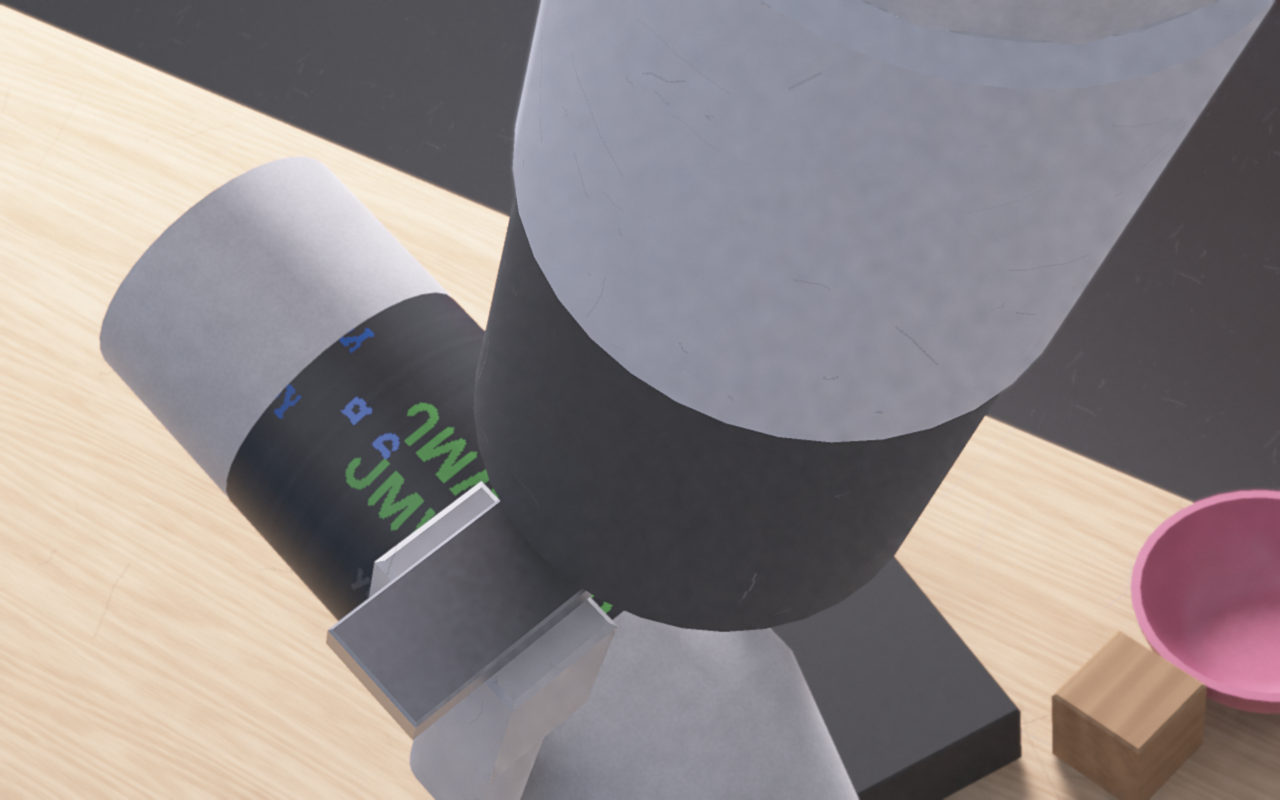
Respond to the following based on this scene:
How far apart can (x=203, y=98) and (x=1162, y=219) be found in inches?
40.42

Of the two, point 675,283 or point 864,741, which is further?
point 864,741

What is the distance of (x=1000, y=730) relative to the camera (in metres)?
0.695

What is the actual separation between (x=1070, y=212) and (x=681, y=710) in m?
0.191

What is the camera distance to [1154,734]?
673 mm

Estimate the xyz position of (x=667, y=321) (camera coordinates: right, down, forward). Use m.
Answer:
(0.003, -0.009, 0.255)

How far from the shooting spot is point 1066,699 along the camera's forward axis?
0.685 metres

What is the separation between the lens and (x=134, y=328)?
0.439 meters

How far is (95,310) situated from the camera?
0.919 metres

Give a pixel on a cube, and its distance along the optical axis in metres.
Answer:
[1128,719], 0.677 metres

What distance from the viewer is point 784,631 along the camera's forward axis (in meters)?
0.726

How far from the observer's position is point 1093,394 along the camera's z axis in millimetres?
1708

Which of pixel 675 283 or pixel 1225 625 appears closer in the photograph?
pixel 675 283

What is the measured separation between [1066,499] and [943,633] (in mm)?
92

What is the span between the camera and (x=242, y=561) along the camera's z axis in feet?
2.670

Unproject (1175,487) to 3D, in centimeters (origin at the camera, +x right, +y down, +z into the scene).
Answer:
(38.7, 6.3, 163.6)

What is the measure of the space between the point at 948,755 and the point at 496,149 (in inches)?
54.09

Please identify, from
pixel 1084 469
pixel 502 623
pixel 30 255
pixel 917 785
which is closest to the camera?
pixel 502 623
